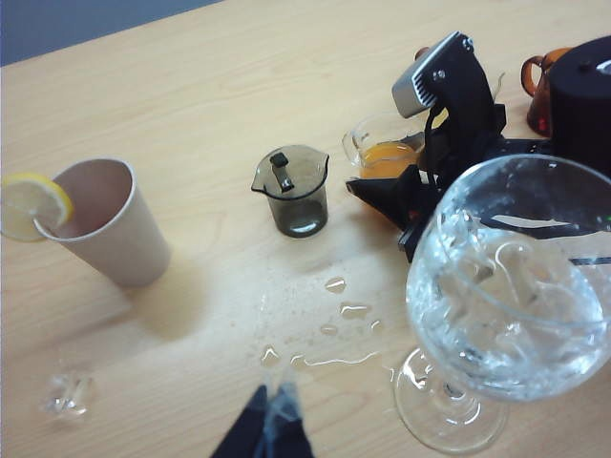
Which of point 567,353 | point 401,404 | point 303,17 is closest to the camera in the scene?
point 567,353

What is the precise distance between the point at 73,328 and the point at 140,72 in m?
0.344

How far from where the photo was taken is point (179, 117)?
49.6 centimetres

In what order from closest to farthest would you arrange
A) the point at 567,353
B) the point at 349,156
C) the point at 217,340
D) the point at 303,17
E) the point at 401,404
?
the point at 567,353
the point at 401,404
the point at 217,340
the point at 349,156
the point at 303,17

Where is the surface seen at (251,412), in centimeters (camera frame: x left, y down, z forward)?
(4.4, 12.9, 30.6)

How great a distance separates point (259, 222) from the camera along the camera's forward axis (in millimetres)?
400

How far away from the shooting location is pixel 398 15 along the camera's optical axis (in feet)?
1.847

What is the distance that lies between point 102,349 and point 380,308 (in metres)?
0.222

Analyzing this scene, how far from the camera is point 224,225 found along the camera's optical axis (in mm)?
403

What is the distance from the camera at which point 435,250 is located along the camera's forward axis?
156 mm

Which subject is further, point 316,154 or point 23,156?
point 23,156

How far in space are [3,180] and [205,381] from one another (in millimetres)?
197

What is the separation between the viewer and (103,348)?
0.346 metres

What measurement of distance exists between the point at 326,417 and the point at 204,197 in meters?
0.233

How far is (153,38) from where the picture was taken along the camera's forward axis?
59.5 centimetres

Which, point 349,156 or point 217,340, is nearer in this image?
point 217,340

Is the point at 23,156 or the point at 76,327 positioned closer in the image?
the point at 76,327

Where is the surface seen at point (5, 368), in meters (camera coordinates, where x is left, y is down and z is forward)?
(0.245, 0.110, 0.344)

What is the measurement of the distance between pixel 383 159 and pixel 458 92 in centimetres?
9.9

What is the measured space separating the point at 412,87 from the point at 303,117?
22.0 centimetres

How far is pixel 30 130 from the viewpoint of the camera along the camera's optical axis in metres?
0.511

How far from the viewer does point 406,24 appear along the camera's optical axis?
55.0cm

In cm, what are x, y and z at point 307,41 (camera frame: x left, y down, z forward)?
(0.7, -24.0, 55.3)
